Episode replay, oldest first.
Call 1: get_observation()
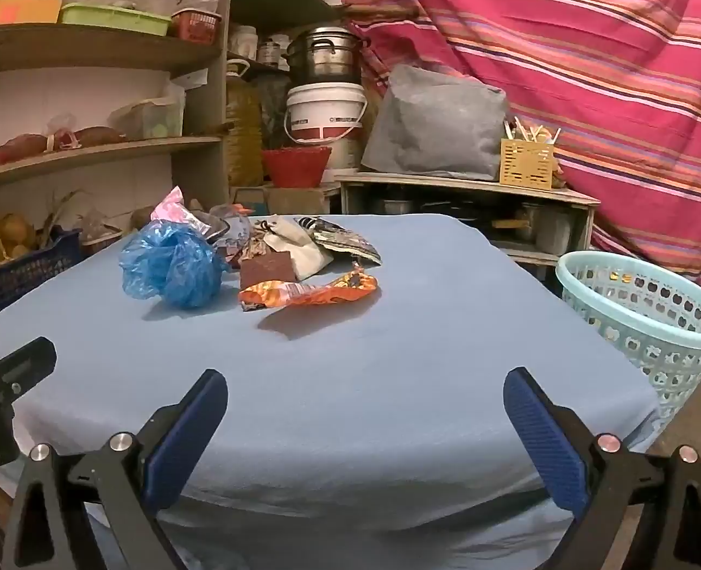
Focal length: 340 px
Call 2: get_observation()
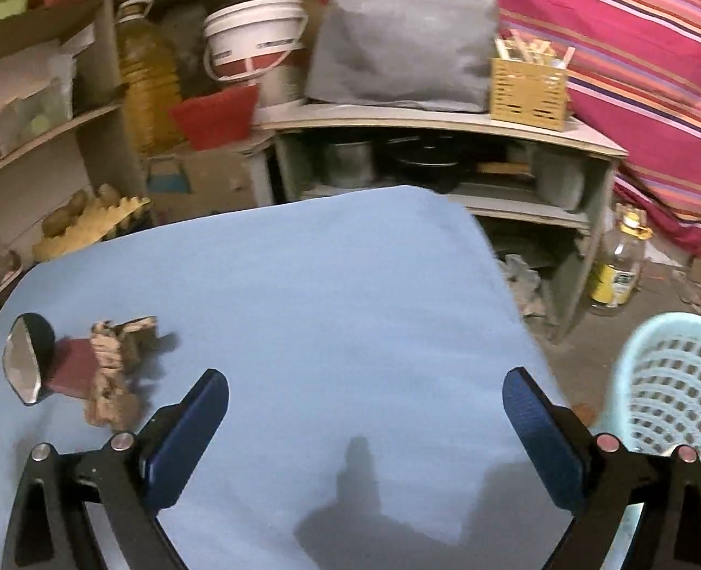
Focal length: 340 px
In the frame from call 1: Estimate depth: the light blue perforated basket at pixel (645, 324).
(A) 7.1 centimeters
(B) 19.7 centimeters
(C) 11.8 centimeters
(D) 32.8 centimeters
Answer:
B
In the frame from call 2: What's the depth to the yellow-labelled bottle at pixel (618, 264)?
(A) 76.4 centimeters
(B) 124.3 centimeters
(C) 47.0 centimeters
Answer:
A
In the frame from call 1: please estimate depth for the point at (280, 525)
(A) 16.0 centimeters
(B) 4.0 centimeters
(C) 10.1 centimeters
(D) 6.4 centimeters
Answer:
A
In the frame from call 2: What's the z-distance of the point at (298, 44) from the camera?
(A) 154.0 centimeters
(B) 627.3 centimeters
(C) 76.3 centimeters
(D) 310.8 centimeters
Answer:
C
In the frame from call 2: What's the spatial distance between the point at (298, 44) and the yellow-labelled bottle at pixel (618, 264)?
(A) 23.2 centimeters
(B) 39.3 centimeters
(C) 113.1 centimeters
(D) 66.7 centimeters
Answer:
C
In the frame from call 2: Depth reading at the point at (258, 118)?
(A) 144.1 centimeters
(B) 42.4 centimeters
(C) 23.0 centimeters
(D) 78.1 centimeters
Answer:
D
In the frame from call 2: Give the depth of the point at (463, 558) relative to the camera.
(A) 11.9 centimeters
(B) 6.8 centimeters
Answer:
A
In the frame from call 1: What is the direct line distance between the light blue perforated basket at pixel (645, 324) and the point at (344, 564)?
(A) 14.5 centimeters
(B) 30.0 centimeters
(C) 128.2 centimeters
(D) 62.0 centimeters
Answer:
B
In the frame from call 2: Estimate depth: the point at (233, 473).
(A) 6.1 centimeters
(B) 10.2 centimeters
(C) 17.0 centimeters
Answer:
C
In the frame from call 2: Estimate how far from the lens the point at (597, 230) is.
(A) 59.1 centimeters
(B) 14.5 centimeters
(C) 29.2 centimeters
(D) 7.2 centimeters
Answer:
A
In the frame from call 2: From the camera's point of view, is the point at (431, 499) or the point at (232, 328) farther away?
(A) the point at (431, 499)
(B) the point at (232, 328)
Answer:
B
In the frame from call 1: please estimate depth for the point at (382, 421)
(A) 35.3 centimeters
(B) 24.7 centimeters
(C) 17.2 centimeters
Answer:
C
